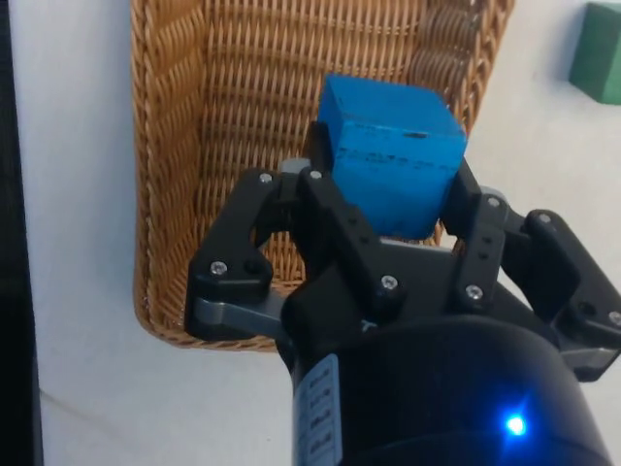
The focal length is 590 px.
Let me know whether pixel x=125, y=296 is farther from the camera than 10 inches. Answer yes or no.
Yes.
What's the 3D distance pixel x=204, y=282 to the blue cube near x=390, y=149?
About 3.4 inches.
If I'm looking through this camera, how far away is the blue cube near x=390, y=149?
About 7.8 inches.
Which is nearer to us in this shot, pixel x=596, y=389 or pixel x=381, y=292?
Pixel x=381, y=292.
